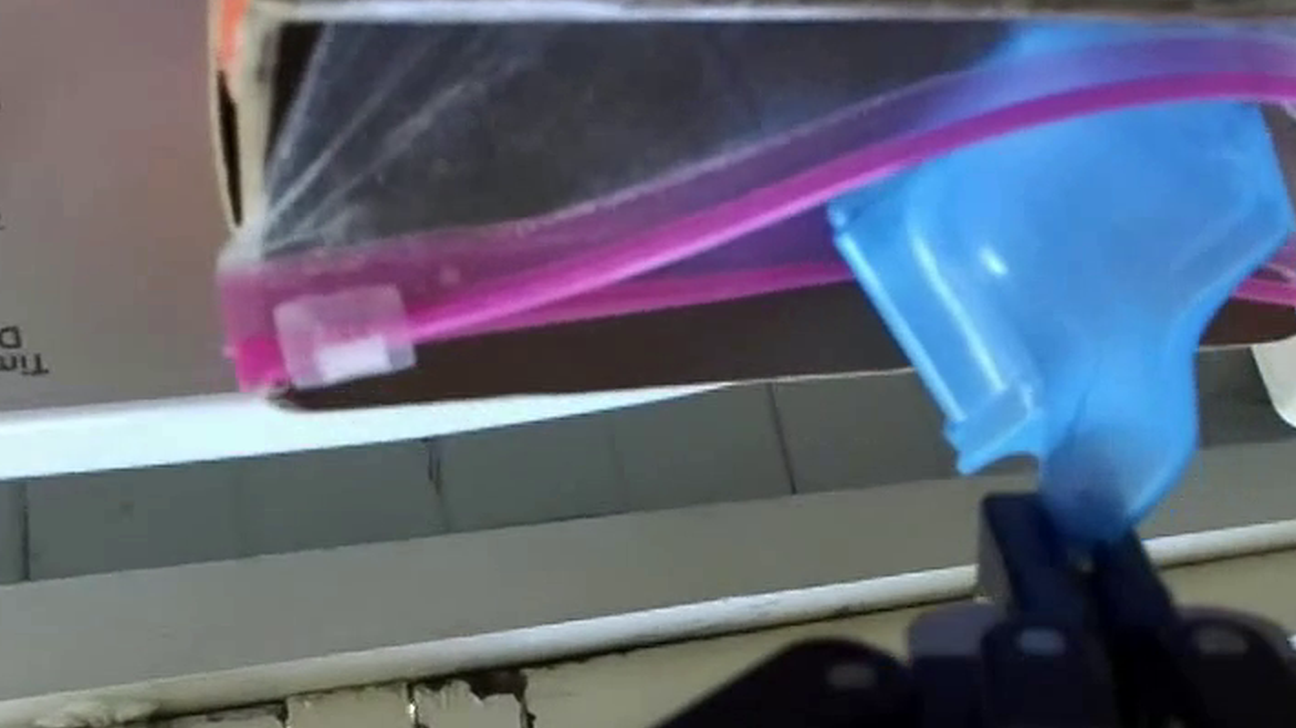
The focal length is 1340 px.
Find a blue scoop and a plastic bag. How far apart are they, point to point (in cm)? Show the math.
Blue scoop: pixel (1054, 250), depth ≈ 15.5 cm
Plastic bag: pixel (535, 174), depth ≈ 16.8 cm
Offset in the image plane ≈ 6.4 cm
Depth offset = 16.8 - 15.5 = 1.3 cm
Straight-line distance = sqrt(offset in the image plane^2 + depth offset^2) = sqrt(6.4^2 + 1.3^2) = 6.5 cm
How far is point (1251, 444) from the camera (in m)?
0.689
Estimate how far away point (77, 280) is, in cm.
31.2
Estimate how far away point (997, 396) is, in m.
0.156
